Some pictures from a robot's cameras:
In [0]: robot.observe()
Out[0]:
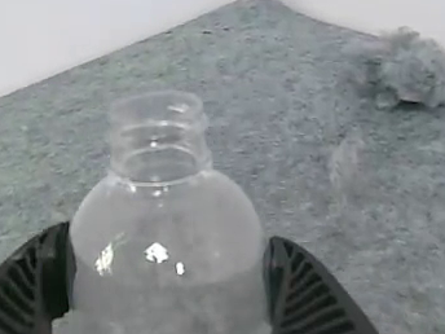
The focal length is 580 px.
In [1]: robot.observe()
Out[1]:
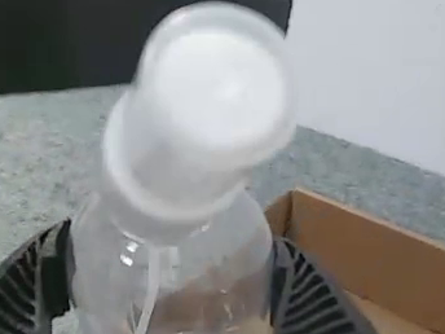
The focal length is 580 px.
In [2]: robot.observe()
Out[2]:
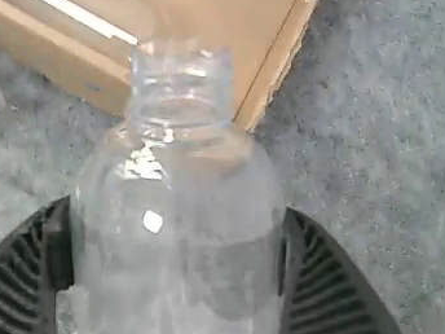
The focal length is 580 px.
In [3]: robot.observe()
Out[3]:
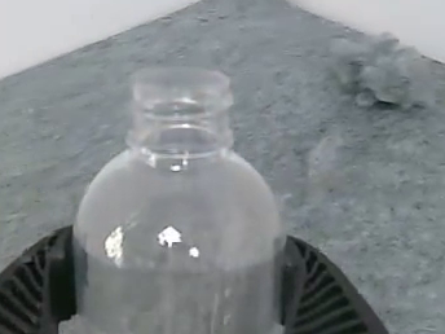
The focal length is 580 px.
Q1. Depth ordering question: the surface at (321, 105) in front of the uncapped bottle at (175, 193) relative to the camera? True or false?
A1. False.

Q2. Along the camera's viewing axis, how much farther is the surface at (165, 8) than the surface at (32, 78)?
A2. Approximately 7.8 centimetres.

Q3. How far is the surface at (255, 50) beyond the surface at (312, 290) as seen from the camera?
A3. Roughly 40.5 centimetres farther from the camera.

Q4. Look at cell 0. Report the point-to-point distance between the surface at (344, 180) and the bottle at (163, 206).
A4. Somewhere around 23.3 centimetres.

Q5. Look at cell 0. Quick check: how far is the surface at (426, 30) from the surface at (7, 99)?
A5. Roughly 34.0 centimetres in a straight line.

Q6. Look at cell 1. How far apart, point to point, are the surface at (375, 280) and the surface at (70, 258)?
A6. Roughly 25.0 centimetres.

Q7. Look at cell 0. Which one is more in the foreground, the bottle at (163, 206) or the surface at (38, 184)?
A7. The closer one is the bottle at (163, 206).

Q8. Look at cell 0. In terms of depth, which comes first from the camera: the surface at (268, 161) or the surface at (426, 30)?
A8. The surface at (268, 161) is closer.

